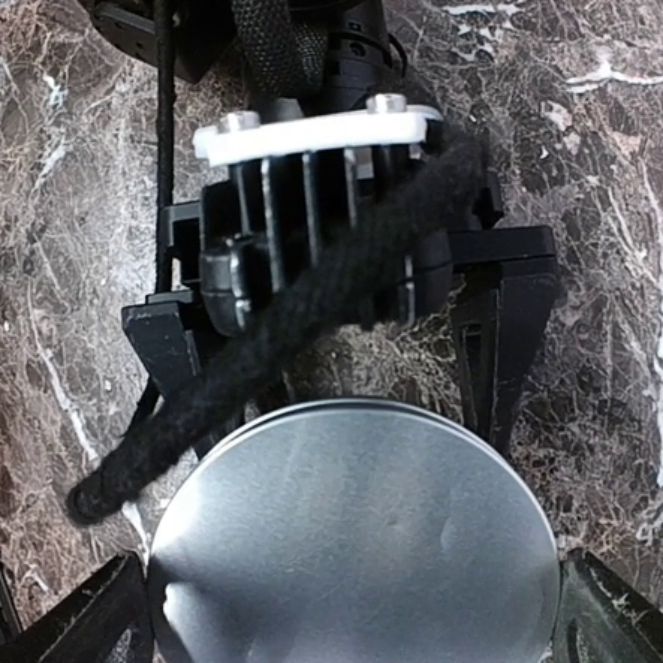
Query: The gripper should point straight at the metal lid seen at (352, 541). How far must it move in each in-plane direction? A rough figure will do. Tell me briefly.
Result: 0.00 m right and 0.01 m up in the gripper's frame.
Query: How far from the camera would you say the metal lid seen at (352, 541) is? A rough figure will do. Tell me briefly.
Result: Roughly 0.09 m from the viewpoint.
